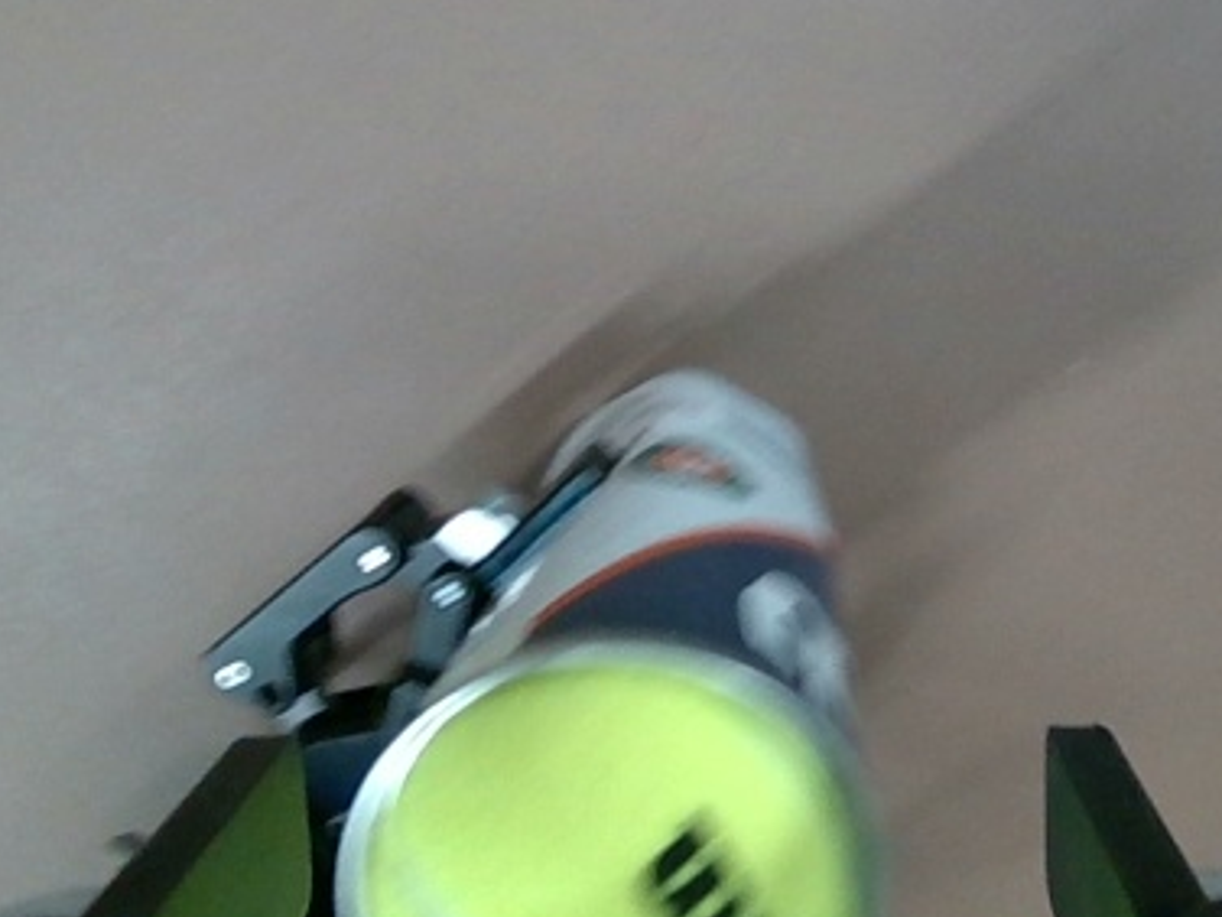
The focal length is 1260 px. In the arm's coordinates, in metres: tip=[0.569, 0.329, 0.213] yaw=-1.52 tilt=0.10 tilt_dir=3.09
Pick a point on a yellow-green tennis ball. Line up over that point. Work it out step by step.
Yellow-green tennis ball: at (606, 873)
Spot straight below the gripper: (686, 689)
Offset right in the picture ≈ -0.012 m
Offset up in the picture ≈ -0.023 m
Picture right, in the arm's axes = (cos(yaw), sin(yaw)) = (cos(-1.52), sin(-1.52)) = (0.051, -0.999)
Picture up, in the arm's axes = (-sin(yaw), cos(yaw)) = (0.999, 0.051)
Move = offset right × picture right + offset up × picture up = -0.012 × (0.051, -0.999) + (-0.023) × (0.999, 0.051) = (-0.024, 0.011) m
New position = tip + move = (0.569, 0.329) + (-0.024, 0.011) = (0.545, 0.340) m
Length of the move = √((-0.024)² + 0.011²) = 0.026 m
Lined up to begin with (within 0.02 m)? 0.026 ≥ 0.02, so no
